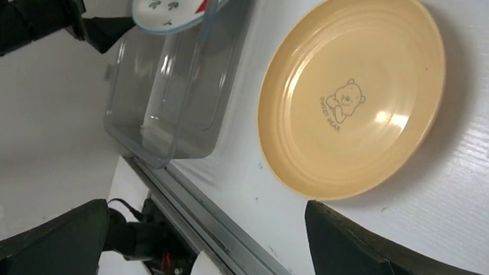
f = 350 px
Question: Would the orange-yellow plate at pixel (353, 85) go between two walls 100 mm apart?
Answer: No

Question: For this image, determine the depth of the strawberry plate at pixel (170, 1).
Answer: Approximately 539 mm.

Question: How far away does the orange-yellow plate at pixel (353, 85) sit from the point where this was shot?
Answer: That's 330 mm.

